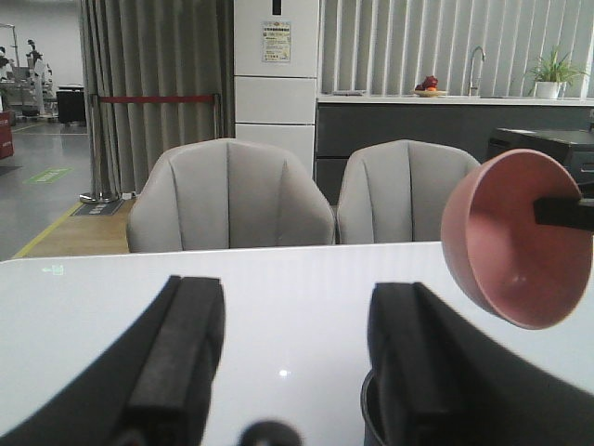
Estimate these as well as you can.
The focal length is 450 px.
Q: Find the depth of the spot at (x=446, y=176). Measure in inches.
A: 49.3 in
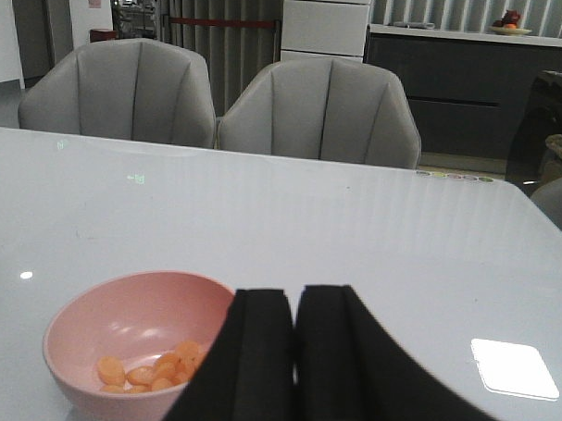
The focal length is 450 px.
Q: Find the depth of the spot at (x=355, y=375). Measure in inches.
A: 3.3 in
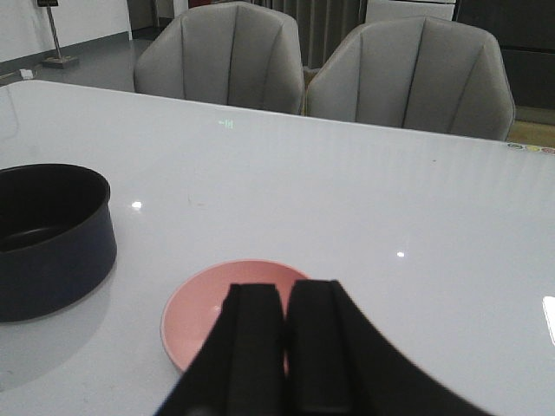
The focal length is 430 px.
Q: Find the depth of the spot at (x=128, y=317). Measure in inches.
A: 16.3 in
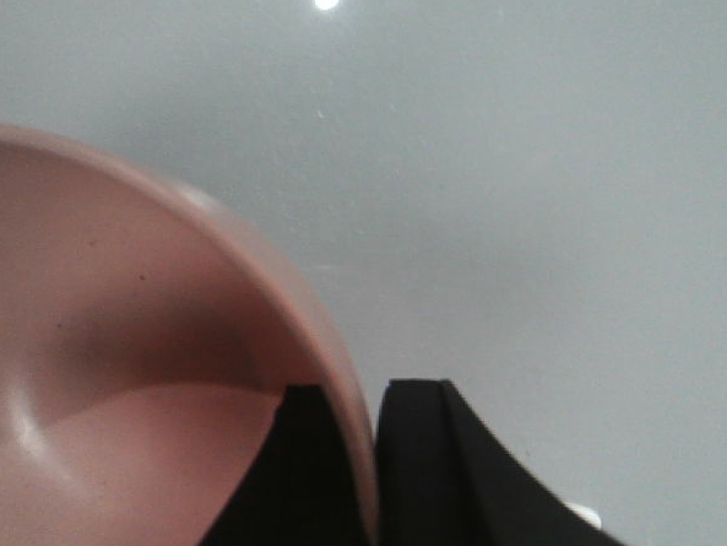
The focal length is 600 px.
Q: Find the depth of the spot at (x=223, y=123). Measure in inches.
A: 10.4 in
